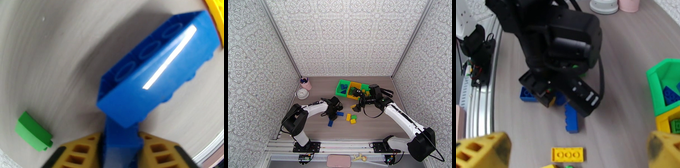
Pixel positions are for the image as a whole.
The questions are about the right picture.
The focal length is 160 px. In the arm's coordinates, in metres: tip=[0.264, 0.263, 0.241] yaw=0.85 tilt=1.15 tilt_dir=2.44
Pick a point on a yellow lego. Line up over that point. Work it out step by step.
Yellow lego: at (567, 154)
Spot straight below the gripper: (586, 162)
Offset right in the picture ≈ -0.038 m
Offset up in the picture ≈ 0.016 m
Picture right, in the arm's axes = (cos(yaw), sin(yaw)) = (cos(0.85), sin(0.85)) = (0.660, 0.751)
Picture up, in the arm's axes = (-sin(yaw), cos(yaw)) = (-0.751, 0.660)
Move = offset right · picture right + offset up · picture up = -0.038 · (0.660, 0.751) + 0.016 · (-0.751, 0.660) = (-0.037, -0.018) m
Target = tip + move = (0.264, 0.263) + (-0.037, -0.018) = (0.227, 0.245) m
Distance to move = √((-0.037)² + (-0.018)²) = 0.041 m
Lined up before the move (within 0.02 m)? 0.041 ≥ 0.02, so no
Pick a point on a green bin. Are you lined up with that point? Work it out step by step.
Green bin: at (656, 80)
Spot straight below the gripper: (586, 162)
Offset right in the picture ≈ 0.170 m
Offset up in the picture ≈ 0.164 m
Picture right, in the arm's axes = (cos(yaw), sin(yaw)) = (cos(0.85), sin(0.85)) = (0.660, 0.751)
Picture up, in the arm's axes = (-sin(yaw), cos(yaw)) = (-0.751, 0.660)
Move = offset right · picture right + offset up · picture up = 0.170 · (0.660, 0.751) + 0.164 · (-0.751, 0.660) = (-0.011, 0.236) m
Target = tip + move = (0.264, 0.263) + (-0.011, 0.236) = (0.253, 0.499) m
Distance to move = √((-0.011)² + 0.236²) = 0.236 m
Lined up (within 0.02 m)? 0.236 ≥ 0.02, so no
